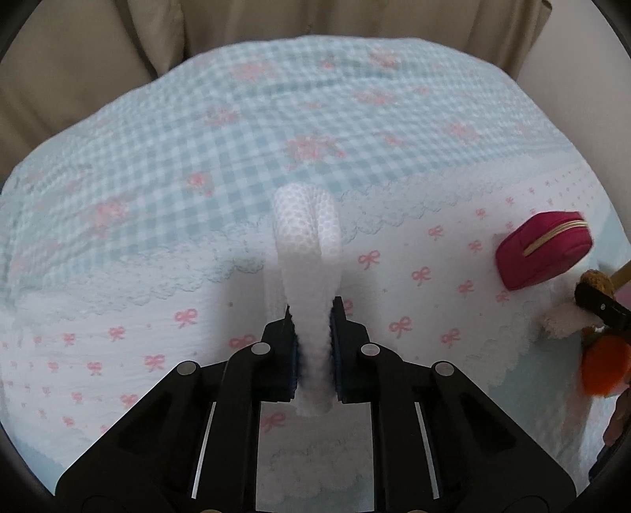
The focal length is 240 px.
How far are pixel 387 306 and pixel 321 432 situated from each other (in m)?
0.085

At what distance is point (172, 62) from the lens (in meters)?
0.309

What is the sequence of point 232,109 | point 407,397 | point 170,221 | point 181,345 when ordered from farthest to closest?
point 232,109
point 170,221
point 181,345
point 407,397

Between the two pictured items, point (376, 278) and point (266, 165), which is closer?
point (376, 278)

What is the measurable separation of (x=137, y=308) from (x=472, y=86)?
0.557 meters

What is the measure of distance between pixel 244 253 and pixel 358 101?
229 mm

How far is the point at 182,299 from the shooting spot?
5.30 inches

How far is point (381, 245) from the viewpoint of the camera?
160mm

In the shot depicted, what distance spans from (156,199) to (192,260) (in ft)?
0.239

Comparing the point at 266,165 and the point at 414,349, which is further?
the point at 266,165

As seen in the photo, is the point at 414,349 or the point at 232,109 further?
the point at 232,109

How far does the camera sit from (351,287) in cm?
14.5

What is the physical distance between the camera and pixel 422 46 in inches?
11.92

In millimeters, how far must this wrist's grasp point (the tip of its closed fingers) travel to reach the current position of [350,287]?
27

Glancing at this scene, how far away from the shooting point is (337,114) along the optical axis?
23.6 centimetres

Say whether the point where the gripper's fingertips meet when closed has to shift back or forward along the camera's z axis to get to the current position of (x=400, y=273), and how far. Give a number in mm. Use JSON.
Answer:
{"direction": "forward", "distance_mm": 21}

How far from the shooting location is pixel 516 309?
14.1 centimetres

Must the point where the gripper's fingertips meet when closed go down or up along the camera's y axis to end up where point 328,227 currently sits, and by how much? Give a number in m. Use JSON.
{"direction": "up", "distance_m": 0.043}

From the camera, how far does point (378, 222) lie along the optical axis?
169 millimetres

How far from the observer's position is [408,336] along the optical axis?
0.131 meters

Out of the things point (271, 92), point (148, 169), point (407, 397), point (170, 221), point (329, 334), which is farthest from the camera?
point (271, 92)

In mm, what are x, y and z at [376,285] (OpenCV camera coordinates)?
(37, 26, 146)

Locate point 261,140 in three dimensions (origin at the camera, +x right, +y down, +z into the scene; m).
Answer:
(-0.049, -0.093, 0.202)

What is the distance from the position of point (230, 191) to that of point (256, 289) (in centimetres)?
8.0

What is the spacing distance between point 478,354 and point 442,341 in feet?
0.112

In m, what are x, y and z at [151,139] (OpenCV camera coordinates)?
(-0.179, -0.113, 0.204)

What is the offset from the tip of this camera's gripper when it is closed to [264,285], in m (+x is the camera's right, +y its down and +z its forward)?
(-0.031, -0.010, 0.012)
